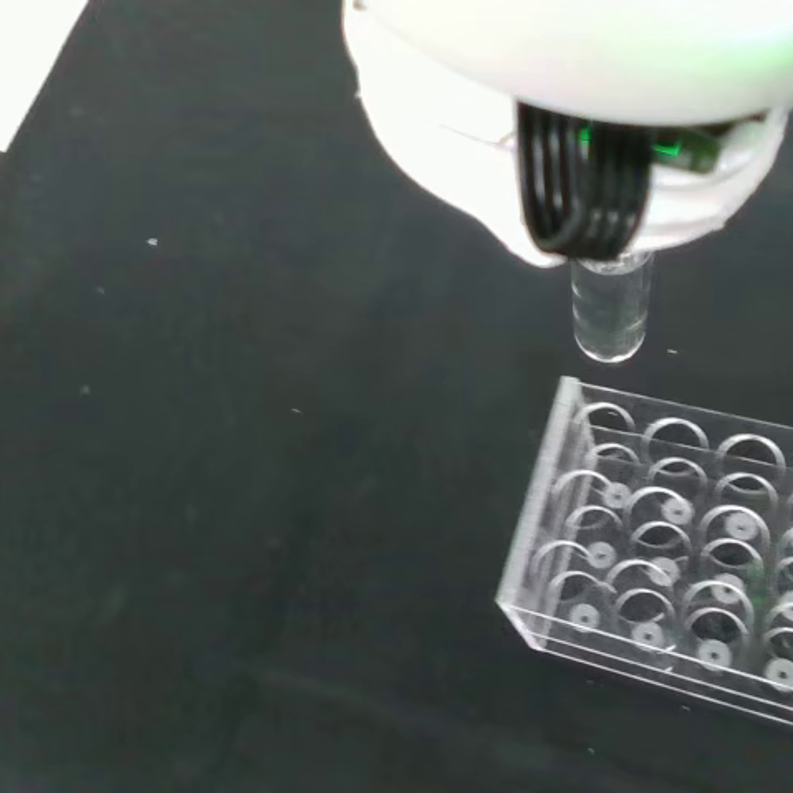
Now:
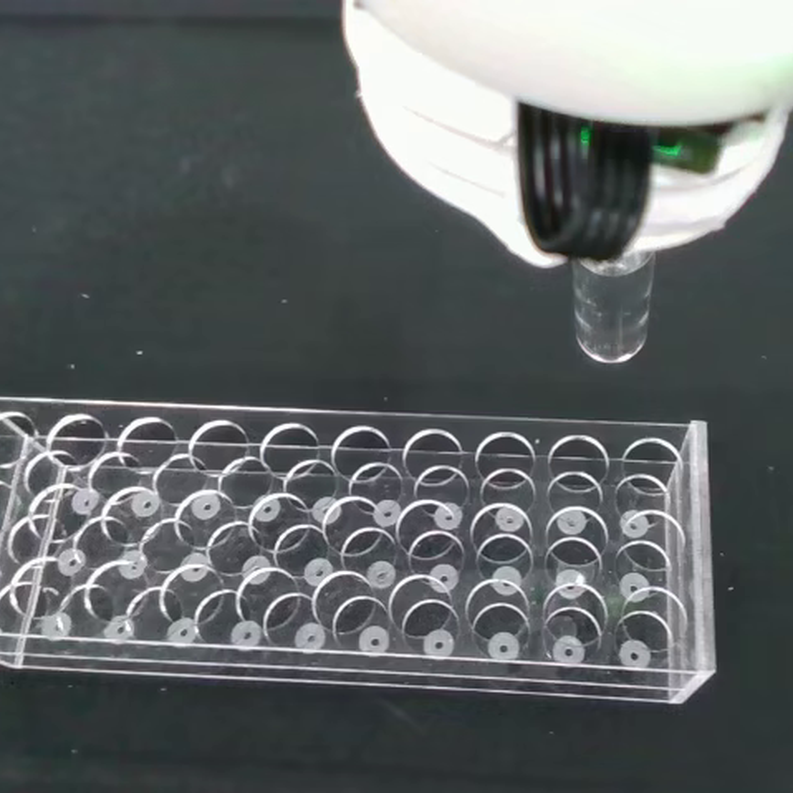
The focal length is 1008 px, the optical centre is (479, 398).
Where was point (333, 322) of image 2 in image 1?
out of view
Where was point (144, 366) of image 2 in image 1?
[673, 368]
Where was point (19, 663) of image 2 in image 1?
[540, 645]
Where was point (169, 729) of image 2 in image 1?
[688, 751]
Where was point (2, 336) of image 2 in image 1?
[534, 316]
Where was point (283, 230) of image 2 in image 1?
out of view
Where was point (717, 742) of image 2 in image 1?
out of view
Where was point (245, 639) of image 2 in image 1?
[774, 677]
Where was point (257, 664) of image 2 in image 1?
[785, 706]
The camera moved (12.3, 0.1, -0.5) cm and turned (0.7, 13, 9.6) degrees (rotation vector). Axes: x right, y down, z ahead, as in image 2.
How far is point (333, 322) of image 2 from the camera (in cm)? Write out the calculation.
Same point in image 1: out of view, so can't triangulate
Estimated depth ~ 43.3 cm
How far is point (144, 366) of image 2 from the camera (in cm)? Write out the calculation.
Same point in image 1: (673, 368)
Lens distortion: small
Corrected for the turn = (673, 368) rotated by (-0.7, -13, -9.6) degrees = (436, 368)
Parallax in x = 436 - 144 = 292 px
Pixels from centre = 436 - 479 = -43 px
Depth = (focal length * move right - pixels from centre * move ahead) / parallax = (1008 * 12.3 - (-43) * (-0.5)) / 292 = (12398.4 - 21.5) / 292 = 12376.9 / 292 = 42.4 cm
